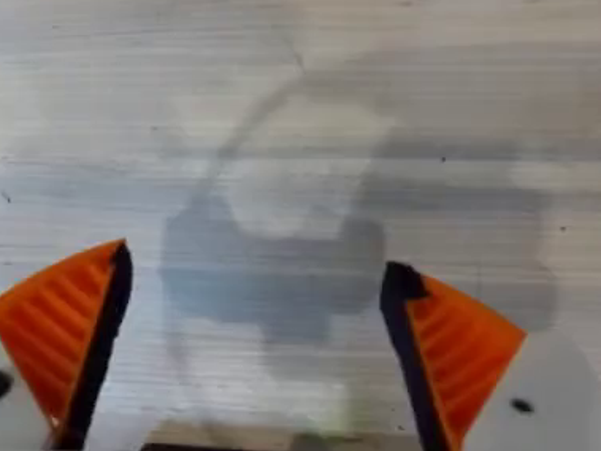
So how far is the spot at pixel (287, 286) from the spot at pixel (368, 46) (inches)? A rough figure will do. A string stretched from the spot at pixel (287, 286) to the spot at pixel (368, 46) would measure 5 in.
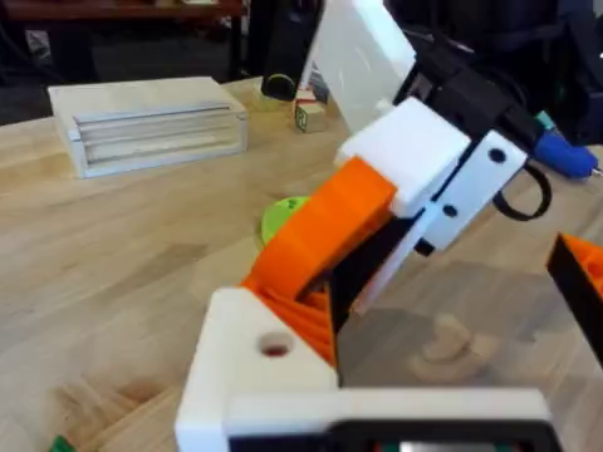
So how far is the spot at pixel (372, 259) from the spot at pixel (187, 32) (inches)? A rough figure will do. A string stretched from the spot at pixel (372, 259) to the spot at pixel (187, 32) would measure 149 in.
